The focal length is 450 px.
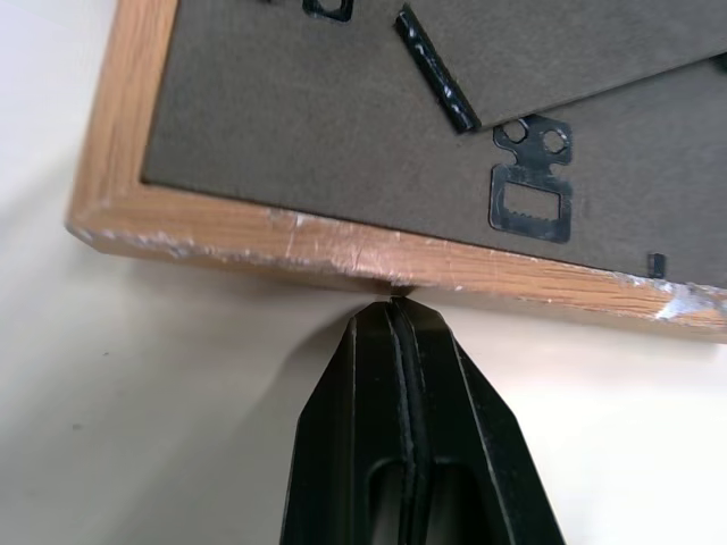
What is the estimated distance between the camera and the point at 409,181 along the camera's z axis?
0.085 meters

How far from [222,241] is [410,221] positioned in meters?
0.035

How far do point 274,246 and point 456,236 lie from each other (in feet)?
0.118

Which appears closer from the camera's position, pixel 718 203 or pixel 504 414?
pixel 504 414

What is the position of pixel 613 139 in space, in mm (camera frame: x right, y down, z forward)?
(61, -32, 106)

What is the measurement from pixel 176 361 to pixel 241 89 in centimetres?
5.9

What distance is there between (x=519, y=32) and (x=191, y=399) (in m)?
0.109

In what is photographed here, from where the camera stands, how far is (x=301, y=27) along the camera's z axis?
0.084 metres

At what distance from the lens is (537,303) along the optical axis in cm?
8.6

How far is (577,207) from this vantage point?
98mm

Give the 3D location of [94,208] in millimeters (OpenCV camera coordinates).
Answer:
(-37, -9, 63)

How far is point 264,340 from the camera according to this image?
0.102 m

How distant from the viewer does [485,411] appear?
6.3 cm

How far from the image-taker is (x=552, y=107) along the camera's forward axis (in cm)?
10.0

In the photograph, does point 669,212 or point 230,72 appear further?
point 669,212

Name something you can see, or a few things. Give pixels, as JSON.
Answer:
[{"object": "sawtooth hanger", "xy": [533, 187]}]

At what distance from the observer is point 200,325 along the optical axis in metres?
0.100
